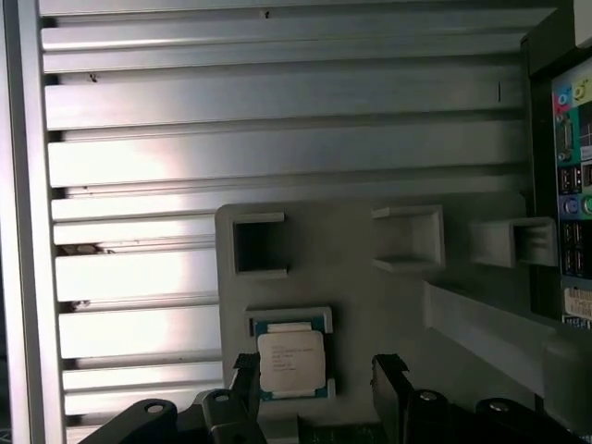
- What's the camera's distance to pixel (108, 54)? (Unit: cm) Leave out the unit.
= 25.1
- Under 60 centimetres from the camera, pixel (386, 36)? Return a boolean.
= true
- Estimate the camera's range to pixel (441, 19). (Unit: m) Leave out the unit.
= 0.257
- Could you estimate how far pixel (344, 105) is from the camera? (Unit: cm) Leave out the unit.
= 25.6
